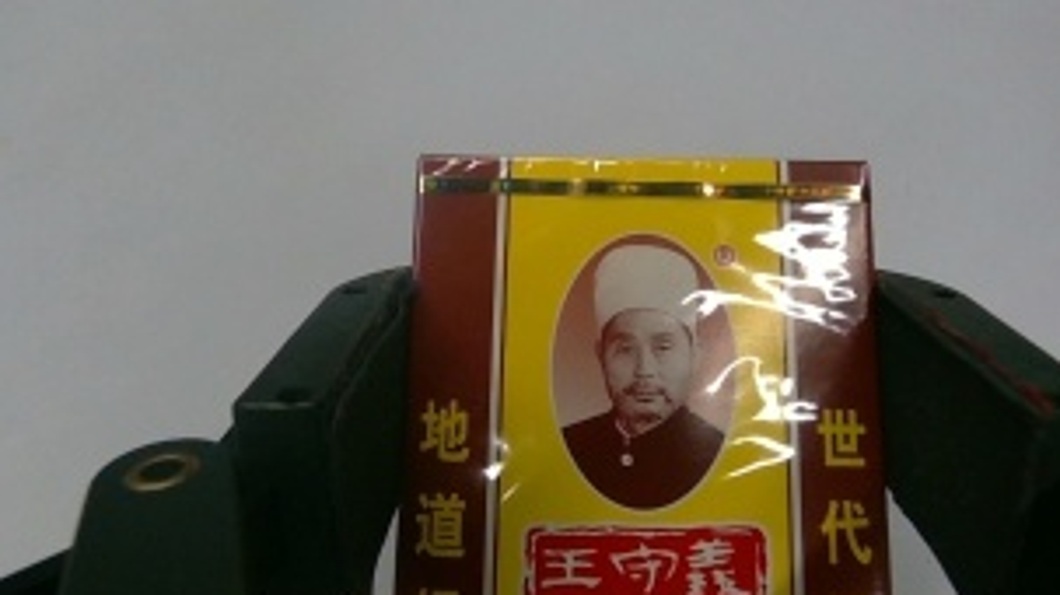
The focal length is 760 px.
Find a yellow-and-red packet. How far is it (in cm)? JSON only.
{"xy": [641, 516], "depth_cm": 8.6}
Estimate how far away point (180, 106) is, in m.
0.20
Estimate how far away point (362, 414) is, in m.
0.07
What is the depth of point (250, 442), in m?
0.07
